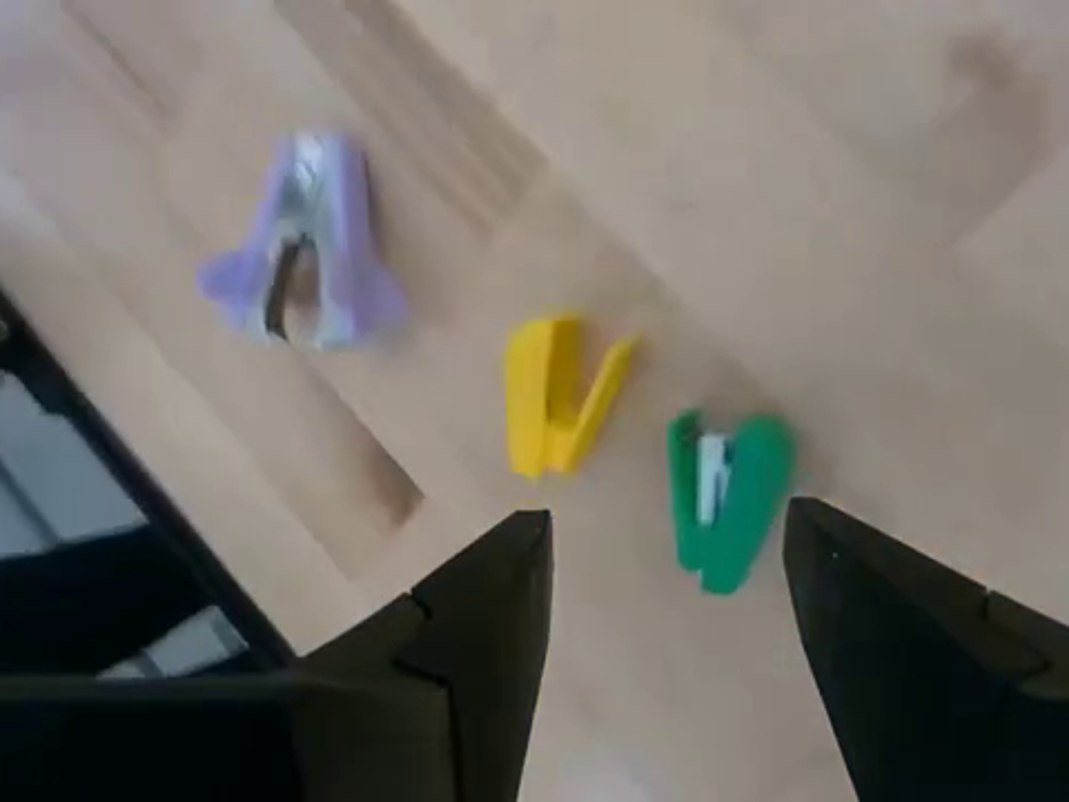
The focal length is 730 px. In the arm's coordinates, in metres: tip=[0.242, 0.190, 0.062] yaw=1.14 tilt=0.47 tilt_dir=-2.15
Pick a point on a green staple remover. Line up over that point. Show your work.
Green staple remover: pixel (729, 502)
Where the gripper would land: (754, 434)
Offset right in the picture ≈ -0.004 m
Offset up in the picture ≈ -0.015 m
Picture right, in the arm's axes = (cos(yaw), sin(yaw)) = (cos(1.14), sin(1.14)) = (0.418, 0.909)
Picture up, in the arm's axes = (-sin(yaw), cos(yaw)) = (-0.909, 0.418)
Move = offset right × picture right + offset up × picture up = -0.004 × (0.418, 0.909) + (-0.015) × (-0.909, 0.418) = (0.012, -0.010) m
Goal = tip + move = (0.242, 0.190) + (0.012, -0.010) = (0.254, 0.180) m
Length of the move = √(0.012² + (-0.010)²) = 0.016 m
Lined up before moving (within 0.02 m)? 0.016 < 0.02, so yes
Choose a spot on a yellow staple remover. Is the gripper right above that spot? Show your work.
Yellow staple remover: pixel (557, 399)
Where the gripper would land: (754, 434)
Offset right in the picture ≈ -0.047 m
Offset up in the picture ≈ 0.002 m
Picture right, in the arm's axes = (cos(yaw), sin(yaw)) = (cos(1.14), sin(1.14)) = (0.418, 0.909)
Picture up, in the arm's axes = (-sin(yaw), cos(yaw)) = (-0.909, 0.418)
Move = offset right × picture right + offset up × picture up = -0.047 × (0.418, 0.909) + 0.002 × (-0.909, 0.418) = (-0.021, -0.042) m
Goal = tip + move = (0.242, 0.190) + (-0.021, -0.042) = (0.221, 0.148) m
Length of the move = √((-0.021)² + (-0.042)²) = 0.047 m
Lined up (within 0.02 m)? 0.047 ≥ 0.02, so no
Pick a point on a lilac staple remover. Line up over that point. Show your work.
Lilac staple remover: pixel (346, 223)
Where the gripper would land: (754, 434)
Offset right in the picture ≈ -0.105 m
Offset up in the picture ≈ 0.041 m
Picture right, in the arm's axes = (cos(yaw), sin(yaw)) = (cos(1.14), sin(1.14)) = (0.418, 0.909)
Picture up, in the arm's axes = (-sin(yaw), cos(yaw)) = (-0.909, 0.418)
Move = offset right × picture right + offset up × picture up = -0.105 × (0.418, 0.909) + 0.041 × (-0.909, 0.418) = (-0.081, -0.078) m
Goal = tip + move = (0.242, 0.190) + (-0.081, -0.078) = (0.161, 0.112) m
Length of the move = √((-0.081)² + (-0.078)²) = 0.112 m
Lined up before moving (within 0.02 m)? 0.112 ≥ 0.02, so no
